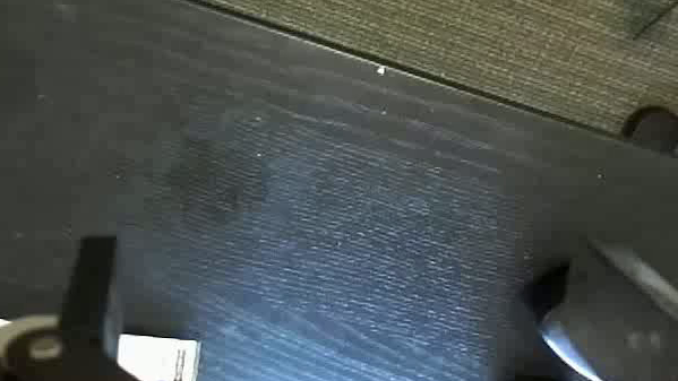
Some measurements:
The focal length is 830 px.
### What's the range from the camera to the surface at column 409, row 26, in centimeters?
128.1cm

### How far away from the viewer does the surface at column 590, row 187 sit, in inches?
23.8in

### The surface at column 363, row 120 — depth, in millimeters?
553mm

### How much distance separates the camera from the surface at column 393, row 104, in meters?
0.552m

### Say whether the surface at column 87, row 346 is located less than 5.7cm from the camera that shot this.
no

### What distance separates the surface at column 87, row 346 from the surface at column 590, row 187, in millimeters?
534mm

